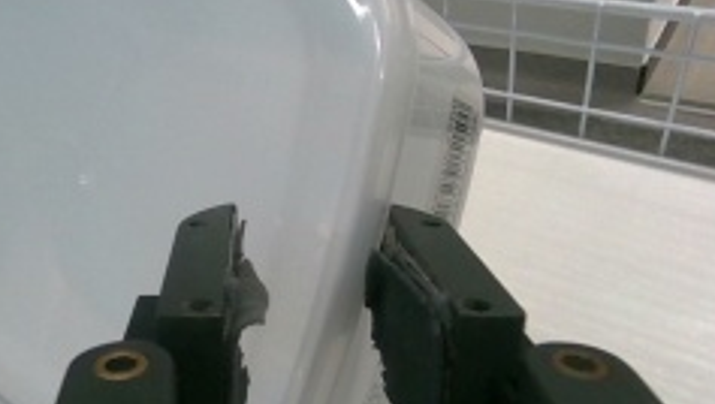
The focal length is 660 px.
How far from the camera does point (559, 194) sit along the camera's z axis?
0.229 meters

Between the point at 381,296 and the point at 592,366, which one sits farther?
the point at 381,296

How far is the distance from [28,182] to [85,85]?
0.096 ft

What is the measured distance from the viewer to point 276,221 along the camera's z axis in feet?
0.369

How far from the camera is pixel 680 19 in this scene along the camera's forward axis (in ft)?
0.693

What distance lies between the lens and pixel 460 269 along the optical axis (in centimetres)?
8.8

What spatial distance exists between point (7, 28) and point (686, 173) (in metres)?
0.210

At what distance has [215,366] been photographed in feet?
0.233

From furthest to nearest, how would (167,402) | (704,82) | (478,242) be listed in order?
(704,82) > (478,242) > (167,402)

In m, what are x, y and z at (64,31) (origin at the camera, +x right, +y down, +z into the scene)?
(-0.070, -0.041, 0.149)

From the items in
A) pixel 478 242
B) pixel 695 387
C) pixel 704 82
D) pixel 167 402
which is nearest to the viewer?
pixel 167 402

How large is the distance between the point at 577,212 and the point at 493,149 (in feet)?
0.143

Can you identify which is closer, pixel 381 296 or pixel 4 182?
pixel 381 296

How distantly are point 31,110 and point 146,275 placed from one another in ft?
0.174

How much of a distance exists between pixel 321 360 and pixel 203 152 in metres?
0.049

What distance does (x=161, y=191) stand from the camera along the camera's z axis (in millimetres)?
139

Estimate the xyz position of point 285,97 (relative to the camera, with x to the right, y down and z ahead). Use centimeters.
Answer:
(-1.3, -1.9, 11.8)

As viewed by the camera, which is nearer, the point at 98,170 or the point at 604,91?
the point at 98,170

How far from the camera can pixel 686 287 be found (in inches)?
7.67

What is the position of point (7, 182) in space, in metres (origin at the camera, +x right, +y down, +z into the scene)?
(-0.088, -0.005, 0.154)

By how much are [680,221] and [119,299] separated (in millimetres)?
167

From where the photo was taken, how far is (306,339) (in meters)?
0.112

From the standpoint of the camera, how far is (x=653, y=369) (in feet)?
0.575
